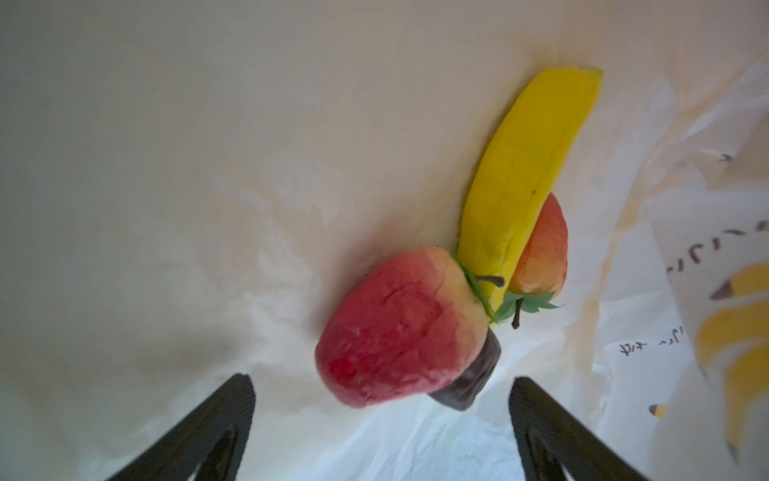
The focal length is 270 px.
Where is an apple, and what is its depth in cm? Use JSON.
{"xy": [399, 329], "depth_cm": 9.6}
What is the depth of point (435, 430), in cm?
20.7
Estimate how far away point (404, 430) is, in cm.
18.6
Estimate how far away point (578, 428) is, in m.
0.070
